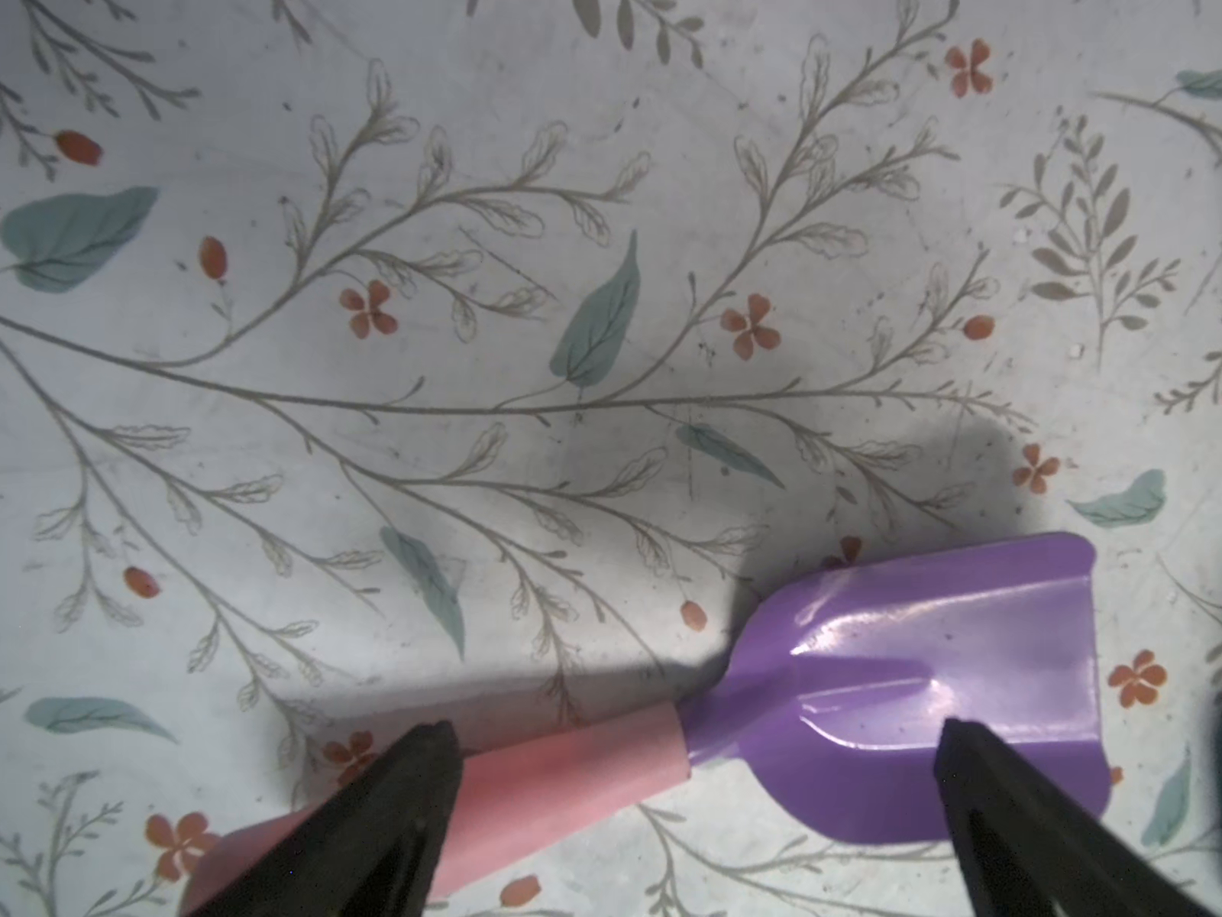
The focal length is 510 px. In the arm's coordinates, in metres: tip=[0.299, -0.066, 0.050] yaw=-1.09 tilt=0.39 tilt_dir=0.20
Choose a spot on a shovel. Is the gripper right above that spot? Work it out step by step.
Shovel: pixel (871, 651)
Where the gripper would land: (673, 654)
Offset right in the image ~ 0.050 m
Offset up in the image ~ 0.001 m
Image right, in the arm's axes = (cos(yaw), sin(yaw)) = (cos(-1.09), sin(-1.09)) = (0.462, -0.887)
Image up, in the arm's axes = (-sin(yaw), cos(yaw)) = (0.887, 0.462)
Move = offset right * image right + offset up * image up = 0.050 * (0.462, -0.887) + 0.001 * (0.887, 0.462) = (0.024, -0.044) m
Target = tip + move = (0.299, -0.066) + (0.024, -0.044) = (0.323, -0.110) m
Distance to move = sqrt(0.024**2 + (-0.044)**2) = 0.050 m
Lined up (within 0.02 m)? 0.050 >= 0.02, so no
